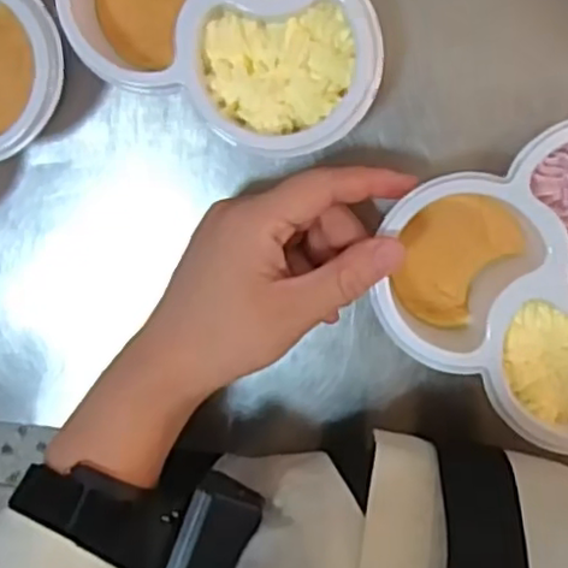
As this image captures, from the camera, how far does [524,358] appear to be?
1.140 ft

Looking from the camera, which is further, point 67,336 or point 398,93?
point 67,336

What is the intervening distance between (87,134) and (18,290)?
8.6 centimetres

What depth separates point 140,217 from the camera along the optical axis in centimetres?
39.3

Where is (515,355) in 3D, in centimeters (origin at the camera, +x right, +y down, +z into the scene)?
(10.5, 3.1, 34.7)

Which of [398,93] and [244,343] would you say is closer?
[244,343]

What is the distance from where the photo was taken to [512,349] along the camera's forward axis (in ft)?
1.136

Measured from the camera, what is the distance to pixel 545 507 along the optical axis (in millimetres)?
311

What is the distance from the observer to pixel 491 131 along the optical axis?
358mm

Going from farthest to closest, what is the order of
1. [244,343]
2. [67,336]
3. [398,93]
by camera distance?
[67,336], [398,93], [244,343]

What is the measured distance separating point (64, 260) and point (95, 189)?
39 millimetres

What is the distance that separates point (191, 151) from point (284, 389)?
12.9cm

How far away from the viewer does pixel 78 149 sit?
0.378 meters

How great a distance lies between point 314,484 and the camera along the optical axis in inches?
13.31

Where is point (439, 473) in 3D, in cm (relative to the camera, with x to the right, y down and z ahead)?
(6.4, 7.6, 32.1)

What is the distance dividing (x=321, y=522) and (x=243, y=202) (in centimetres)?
13.4

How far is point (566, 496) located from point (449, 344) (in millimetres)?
80

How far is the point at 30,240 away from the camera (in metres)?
0.382

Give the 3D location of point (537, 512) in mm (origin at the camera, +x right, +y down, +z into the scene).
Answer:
(99, 88, 308)

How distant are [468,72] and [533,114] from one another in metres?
0.037

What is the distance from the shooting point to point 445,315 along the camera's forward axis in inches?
14.14

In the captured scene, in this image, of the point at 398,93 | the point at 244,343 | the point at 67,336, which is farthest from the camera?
the point at 67,336
